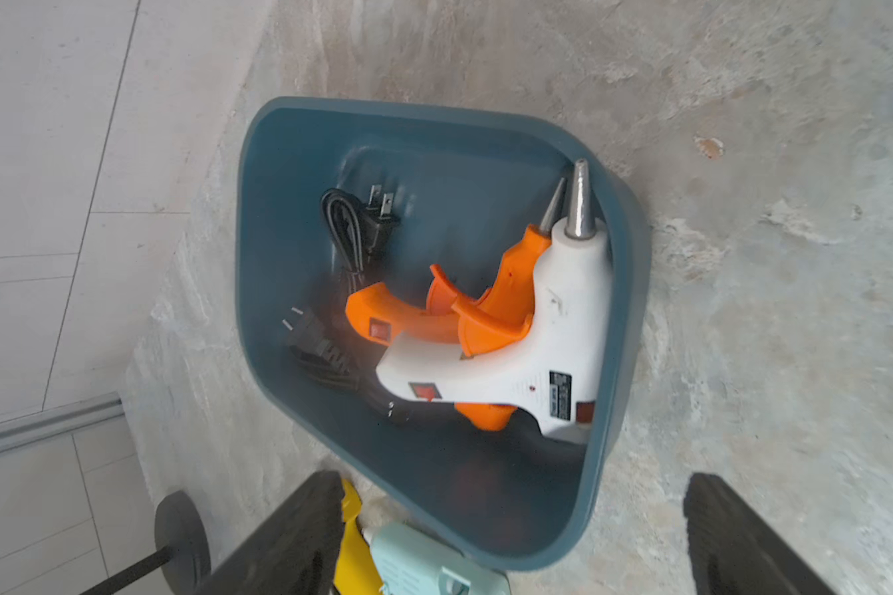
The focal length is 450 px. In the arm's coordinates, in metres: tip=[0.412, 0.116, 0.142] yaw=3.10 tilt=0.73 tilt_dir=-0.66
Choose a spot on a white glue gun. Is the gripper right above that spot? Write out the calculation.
White glue gun: pixel (542, 375)
Going straight down, the gripper lands at: (683, 344)
Error right in the image ~ -0.042 m
Error up in the image ~ -0.008 m
Image right, in the arm's axes = (cos(yaw), sin(yaw)) = (cos(3.10), sin(3.10)) = (-0.999, 0.042)
Image up, in the arm's axes = (-sin(yaw), cos(yaw)) = (-0.042, -0.999)
Move = error right * image right + error up * image up = -0.042 * (-0.999, 0.042) + (-0.008) * (-0.042, -0.999) = (0.042, 0.006) m
Target = tip + move = (0.412, 0.116) + (0.042, 0.006) = (0.454, 0.122) m
Distance to move = sqrt(0.042**2 + 0.006**2) = 0.042 m
Lined up (within 0.02 m)? 0.042 >= 0.02, so no
